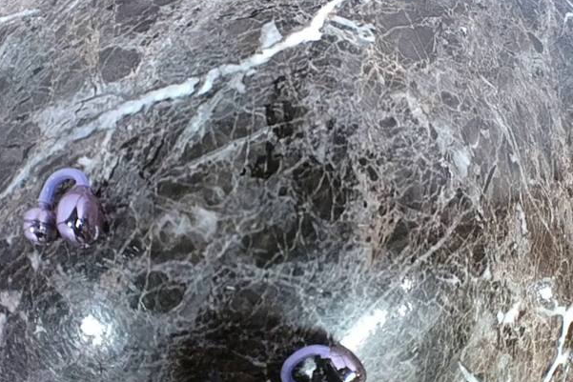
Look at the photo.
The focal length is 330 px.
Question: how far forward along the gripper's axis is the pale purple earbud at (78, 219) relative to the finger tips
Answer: 1.4 cm

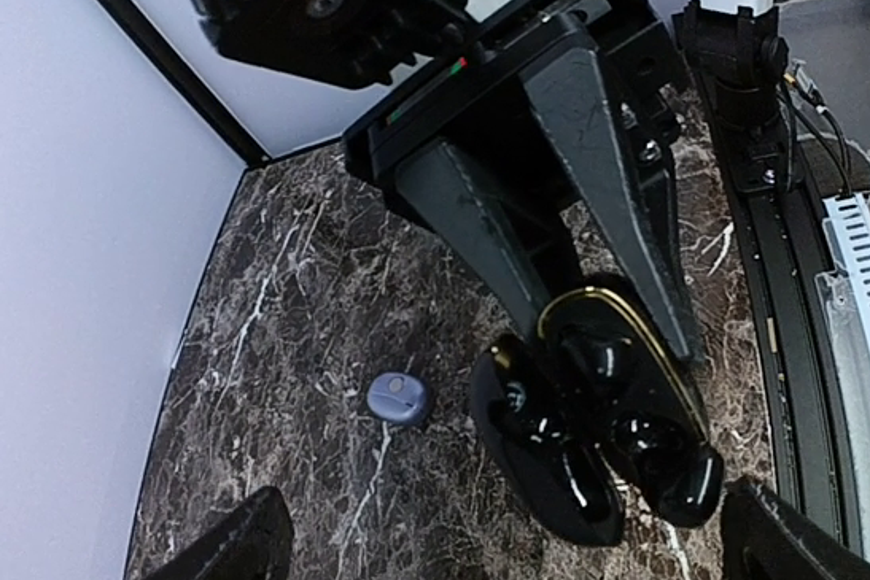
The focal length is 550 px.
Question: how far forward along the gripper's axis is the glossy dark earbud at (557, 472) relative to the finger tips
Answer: 1.1 cm

